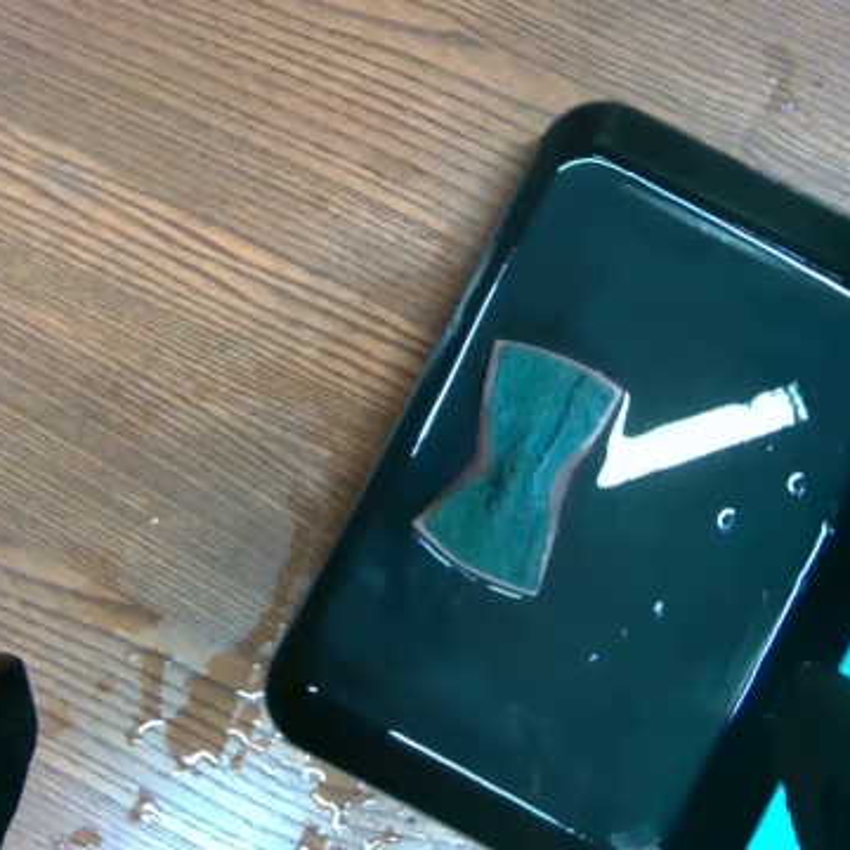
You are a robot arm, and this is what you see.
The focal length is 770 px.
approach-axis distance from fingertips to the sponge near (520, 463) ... 19.0 centimetres
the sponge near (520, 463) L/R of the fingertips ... right
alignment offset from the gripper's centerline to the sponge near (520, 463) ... 4.4 centimetres right, then 7.1 centimetres down
